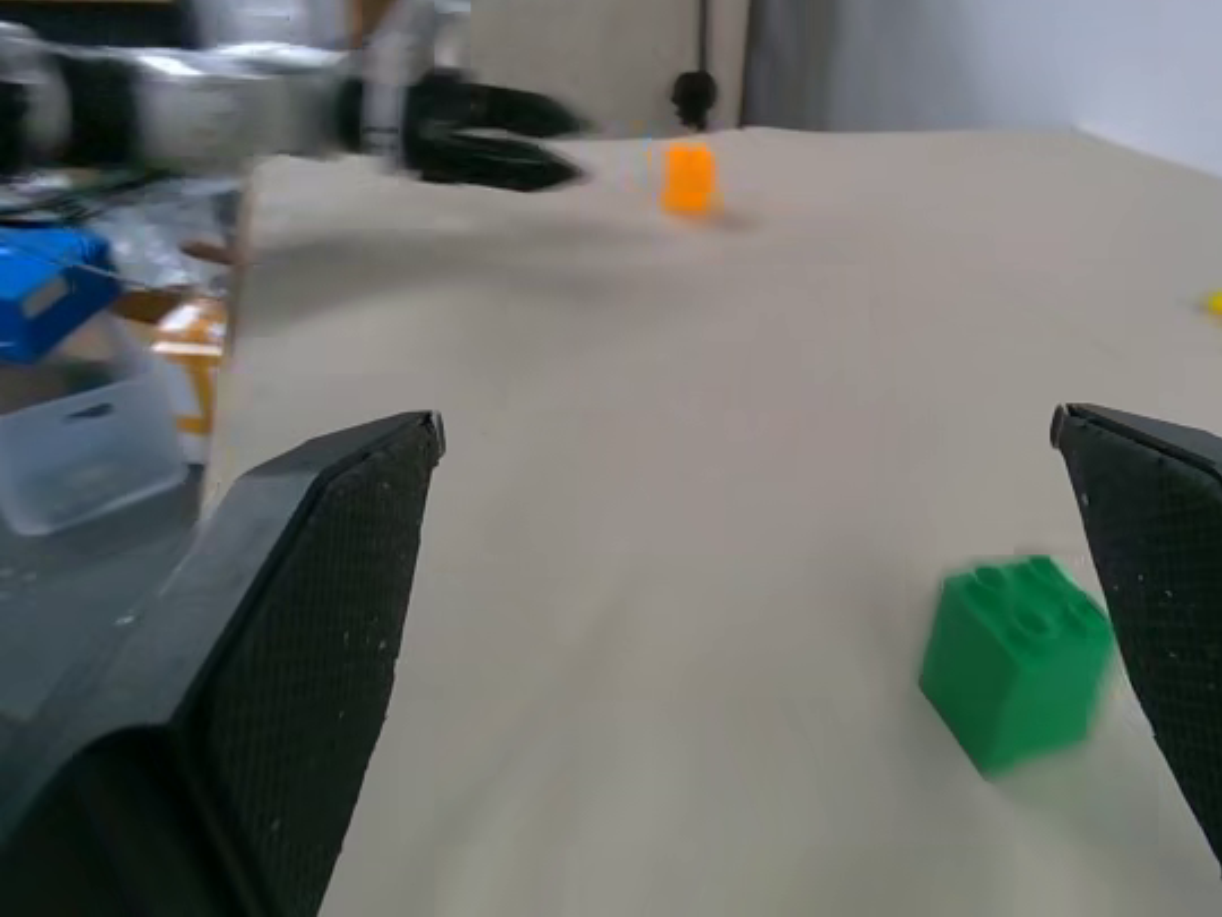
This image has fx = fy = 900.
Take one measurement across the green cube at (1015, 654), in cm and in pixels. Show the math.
True span ~ 5.2 cm
Edge pixels: (979, 564), (1055, 753)
Span in the image = sqrt((1055 - 979)**2 + (753 - 564)**2) = 204 px
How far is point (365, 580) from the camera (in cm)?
8.0
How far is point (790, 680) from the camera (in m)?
0.24
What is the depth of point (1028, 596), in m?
0.21
